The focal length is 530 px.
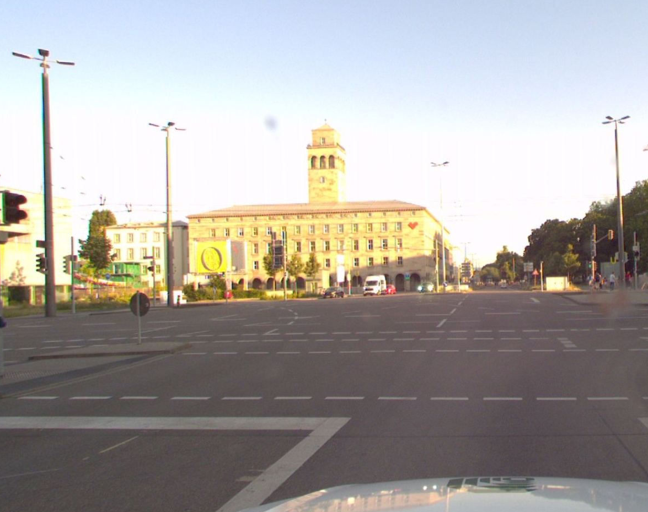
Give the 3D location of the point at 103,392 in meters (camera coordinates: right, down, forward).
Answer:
(-3.01, 1.99, 9.06)

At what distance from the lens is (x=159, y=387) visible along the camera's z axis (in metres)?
9.22

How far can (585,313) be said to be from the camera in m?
19.1

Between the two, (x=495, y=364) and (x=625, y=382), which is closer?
(x=625, y=382)

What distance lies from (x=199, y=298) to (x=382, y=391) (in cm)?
7145

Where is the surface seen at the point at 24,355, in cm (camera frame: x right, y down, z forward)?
(-724, 257, 1656)

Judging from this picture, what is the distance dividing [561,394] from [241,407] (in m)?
4.21

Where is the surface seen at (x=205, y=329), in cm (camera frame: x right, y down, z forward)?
(-391, 268, 2144)

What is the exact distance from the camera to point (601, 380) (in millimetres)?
7379

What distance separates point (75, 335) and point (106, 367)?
11.7 m

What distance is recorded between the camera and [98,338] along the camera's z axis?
20.8 metres

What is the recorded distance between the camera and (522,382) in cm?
760

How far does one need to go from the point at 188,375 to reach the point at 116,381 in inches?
41.4

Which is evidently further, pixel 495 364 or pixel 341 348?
pixel 341 348

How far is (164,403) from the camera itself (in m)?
7.98

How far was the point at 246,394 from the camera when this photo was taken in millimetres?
8182

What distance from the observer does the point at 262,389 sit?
8526mm

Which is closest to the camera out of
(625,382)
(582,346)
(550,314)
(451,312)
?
(625,382)

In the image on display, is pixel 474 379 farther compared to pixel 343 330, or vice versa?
pixel 343 330

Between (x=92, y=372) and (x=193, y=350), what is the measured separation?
3183 mm

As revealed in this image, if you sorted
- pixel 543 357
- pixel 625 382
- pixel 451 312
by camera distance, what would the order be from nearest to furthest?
pixel 625 382 → pixel 543 357 → pixel 451 312

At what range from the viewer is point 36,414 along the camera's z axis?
7845 millimetres

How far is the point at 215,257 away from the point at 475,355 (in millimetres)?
74016
